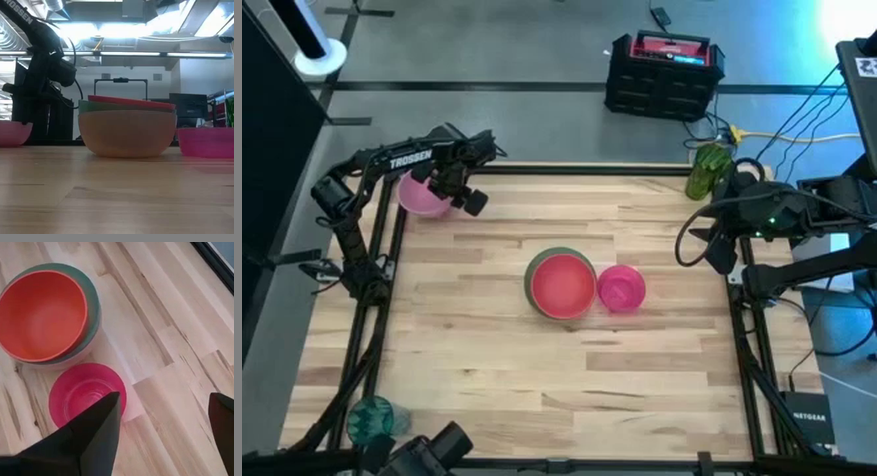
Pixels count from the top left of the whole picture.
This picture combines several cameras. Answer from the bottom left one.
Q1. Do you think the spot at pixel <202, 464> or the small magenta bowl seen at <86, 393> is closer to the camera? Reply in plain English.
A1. Of the spot at pixel <202, 464> and the small magenta bowl seen at <86, 393>, the shallower in depth is the spot at pixel <202, 464>.

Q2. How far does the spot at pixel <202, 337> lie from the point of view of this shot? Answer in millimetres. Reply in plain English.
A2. The estimated depth of the spot at pixel <202, 337> from the camera is 459 millimetres.

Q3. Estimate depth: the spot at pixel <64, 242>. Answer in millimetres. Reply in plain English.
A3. The spot at pixel <64, 242> lies at roughly 585 millimetres from the camera.

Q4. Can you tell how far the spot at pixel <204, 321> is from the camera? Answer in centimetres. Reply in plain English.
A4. The distance between the lens and the spot at pixel <204, 321> is 47.2 centimetres.

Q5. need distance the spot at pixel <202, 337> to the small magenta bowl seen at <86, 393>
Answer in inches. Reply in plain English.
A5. From the spot at pixel <202, 337> to the small magenta bowl seen at <86, 393> it is 9.3 inches.

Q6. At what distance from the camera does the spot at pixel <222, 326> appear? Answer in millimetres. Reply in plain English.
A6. Along the camera's viewing axis, the spot at pixel <222, 326> is 464 millimetres out.

